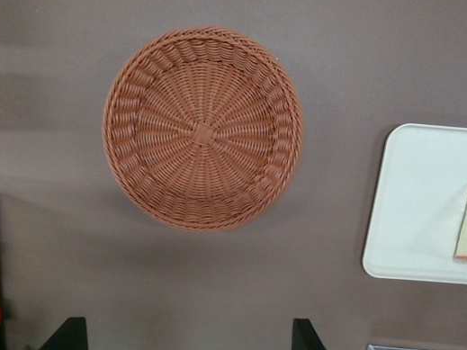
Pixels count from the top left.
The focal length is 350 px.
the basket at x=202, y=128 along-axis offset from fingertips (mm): 407
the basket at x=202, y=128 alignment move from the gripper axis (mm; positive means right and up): -10, 117
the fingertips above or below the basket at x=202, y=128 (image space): below
